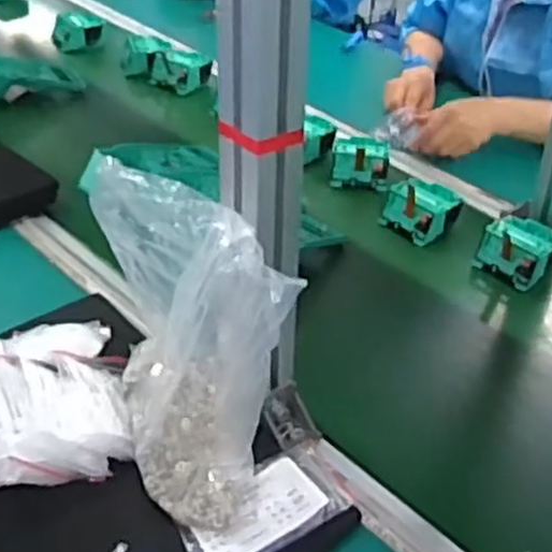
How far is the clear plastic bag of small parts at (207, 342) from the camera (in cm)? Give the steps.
Opposite edges: (136, 169), (203, 531)
True size ≈ 25.5 cm
Apparent size = √((203 - 136)² + (531 - 169)²) = 368 px
Focal length ≈ 780 px
Distance from the camera = focal length × true size / apparent size = 780 × 25.5 / 368 = 54.0 cm
